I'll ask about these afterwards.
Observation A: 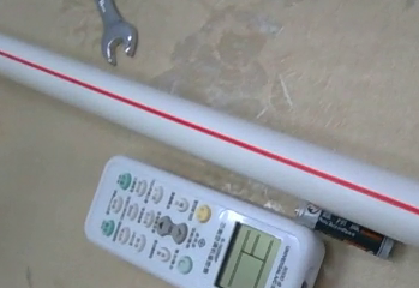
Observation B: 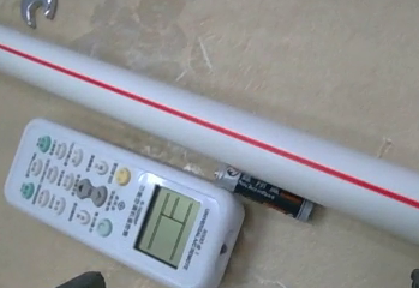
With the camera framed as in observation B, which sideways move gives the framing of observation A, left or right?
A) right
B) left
B) left
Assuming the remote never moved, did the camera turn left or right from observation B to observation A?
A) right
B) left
B) left
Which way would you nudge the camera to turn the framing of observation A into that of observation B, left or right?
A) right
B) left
A) right
